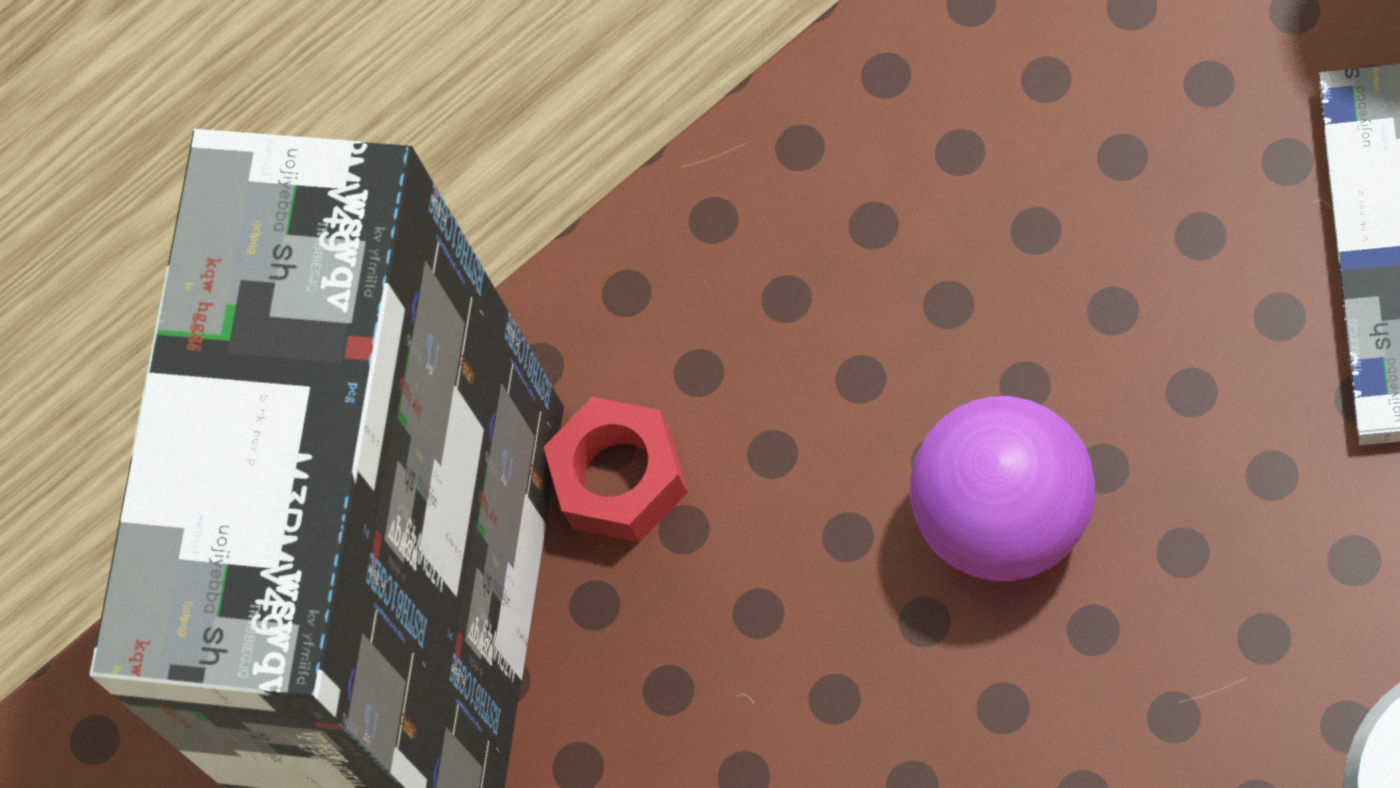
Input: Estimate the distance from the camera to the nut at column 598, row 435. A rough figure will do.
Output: 1.2 m.
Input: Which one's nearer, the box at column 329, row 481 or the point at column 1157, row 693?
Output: The box at column 329, row 481.
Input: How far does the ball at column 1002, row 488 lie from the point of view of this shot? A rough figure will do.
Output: 1.2 m.
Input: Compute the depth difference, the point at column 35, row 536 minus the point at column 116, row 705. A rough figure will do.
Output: 1.0 m.
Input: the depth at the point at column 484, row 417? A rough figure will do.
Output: 1.2 m.
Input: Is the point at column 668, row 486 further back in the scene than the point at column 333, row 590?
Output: Yes.
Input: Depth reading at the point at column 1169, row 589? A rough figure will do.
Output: 1.2 m.
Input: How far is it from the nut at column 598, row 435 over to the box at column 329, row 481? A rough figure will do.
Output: 0.2 m.
